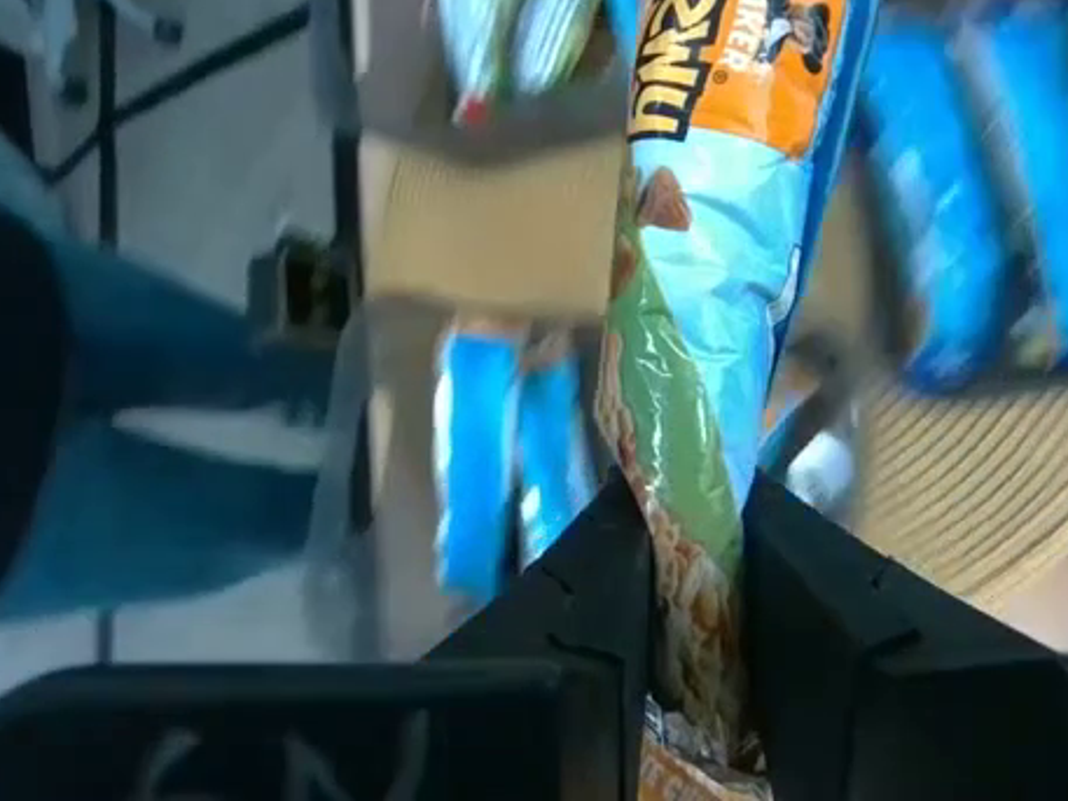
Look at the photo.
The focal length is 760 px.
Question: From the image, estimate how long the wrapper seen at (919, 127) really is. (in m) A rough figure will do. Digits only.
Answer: 0.13

